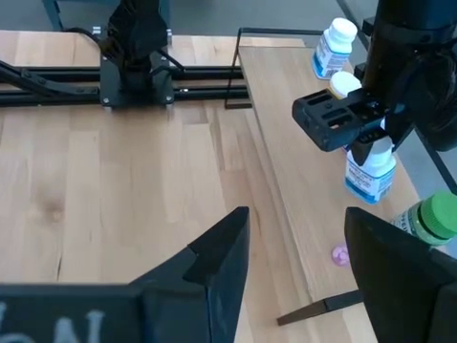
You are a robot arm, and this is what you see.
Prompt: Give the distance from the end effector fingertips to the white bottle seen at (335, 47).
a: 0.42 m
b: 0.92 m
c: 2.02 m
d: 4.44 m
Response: a: 0.42 m

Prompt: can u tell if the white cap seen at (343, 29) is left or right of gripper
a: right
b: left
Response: a: right

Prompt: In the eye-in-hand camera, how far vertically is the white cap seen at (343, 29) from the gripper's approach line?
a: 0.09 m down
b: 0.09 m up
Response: b: 0.09 m up

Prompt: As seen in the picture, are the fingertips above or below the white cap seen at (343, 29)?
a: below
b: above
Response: a: below

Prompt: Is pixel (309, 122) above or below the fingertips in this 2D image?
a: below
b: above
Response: b: above

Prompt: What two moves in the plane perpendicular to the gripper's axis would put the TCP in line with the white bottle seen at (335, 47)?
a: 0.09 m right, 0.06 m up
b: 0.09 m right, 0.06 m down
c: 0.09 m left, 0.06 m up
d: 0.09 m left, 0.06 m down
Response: a: 0.09 m right, 0.06 m up

